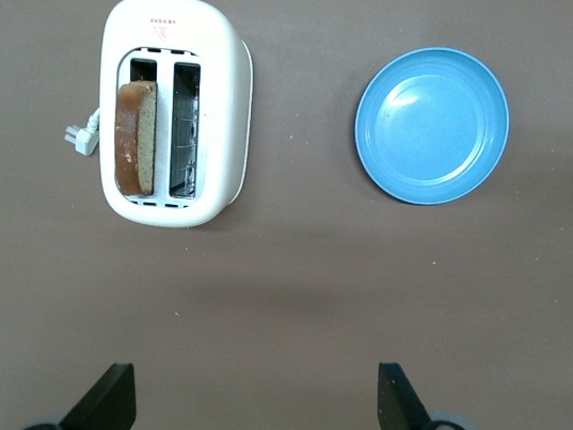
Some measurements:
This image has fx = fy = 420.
(1) How wide should I open the fingers to get around the blue plate?
Solution: 0.199m
(2) Depth reading at the white toaster?
Solution: 0.398m
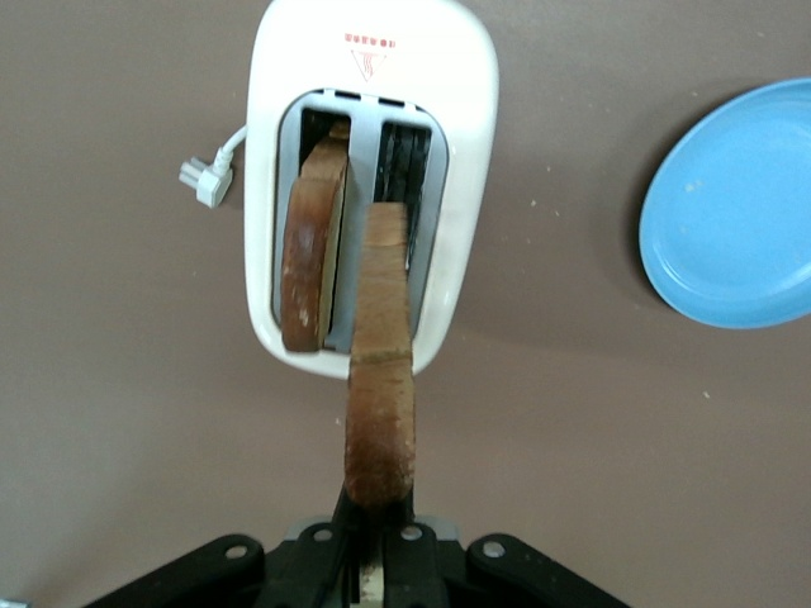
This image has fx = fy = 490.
(3) How wide should I open the fingers to get around the slice?
Solution: 0.017m
(4) Depth reading at the slice?
Solution: 0.132m
